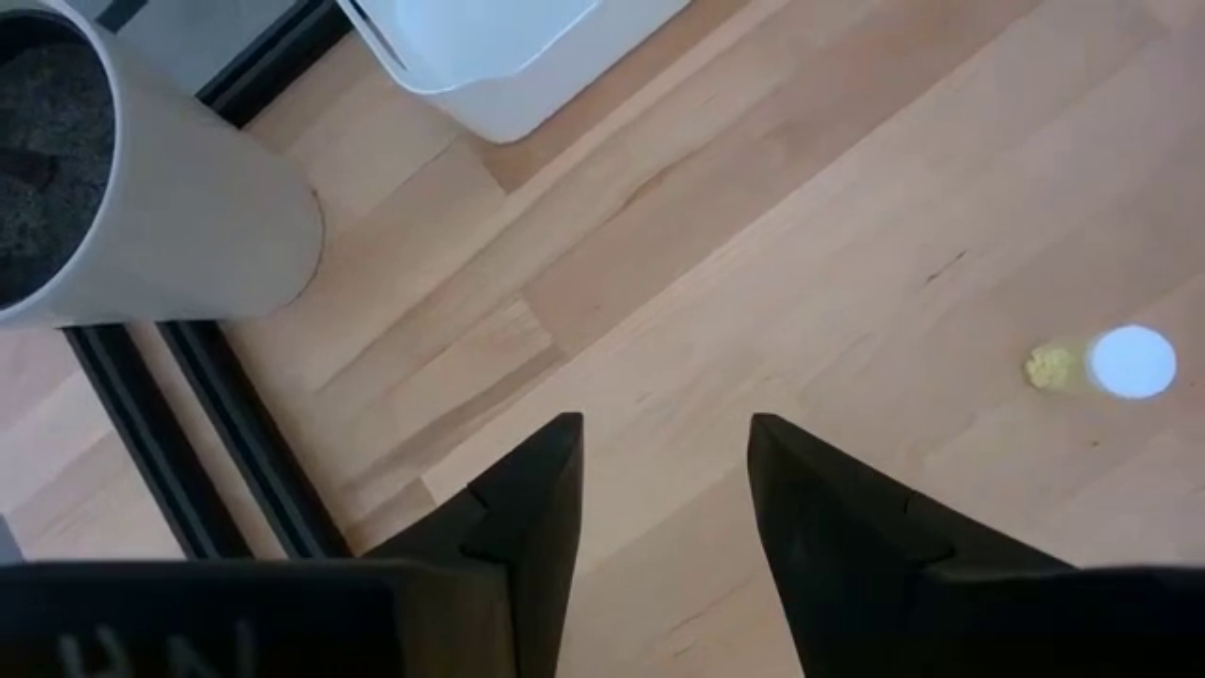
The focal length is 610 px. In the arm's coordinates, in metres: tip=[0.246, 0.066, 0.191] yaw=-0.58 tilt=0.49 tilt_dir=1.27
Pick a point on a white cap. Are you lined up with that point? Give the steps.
White cap: pixel (1132, 355)
Where the gripper would land: (689, 431)
Offset right in the image ~ 0.163 m
Offset up in the image ~ 0.028 m
Image right, in the arm's axes = (cos(yaw), sin(yaw)) = (cos(-0.58), sin(-0.58)) = (0.836, -0.548)
Image up, in the arm's axes = (-sin(yaw), cos(yaw)) = (0.548, 0.836)
Move = offset right * image right + offset up * image up = 0.163 * (0.836, -0.548) + 0.028 * (0.548, 0.836) = (0.152, -0.066) m
New position = tip + move = (0.246, 0.066) + (0.152, -0.066) = (0.398, 0.000) m
Distance to move = sqrt(0.152**2 + (-0.066)**2) = 0.166 m
Lined up (within 0.02 m)? 0.166 >= 0.02, so no
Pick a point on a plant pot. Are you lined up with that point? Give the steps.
Plant pot: pixel (181, 236)
Where the gripper would land: (689, 431)
Offset right in the image ~ -0.211 m
Offset up in the image ~ 0.083 m
Image right, in the arm's axes = (cos(yaw), sin(yaw)) = (cos(-0.58), sin(-0.58)) = (0.836, -0.548)
Image up, in the arm's axes = (-sin(yaw), cos(yaw)) = (0.548, 0.836)
Move = offset right * image right + offset up * image up = -0.211 * (0.836, -0.548) + 0.083 * (0.548, 0.836) = (-0.131, 0.185) m
New position = tip + move = (0.246, 0.066) + (-0.131, 0.185) = (0.115, 0.251) m
Distance to move = sqrt((-0.131)**2 + 0.185**2) = 0.227 m
Lined up (within 0.02 m)? 0.227 >= 0.02, so no
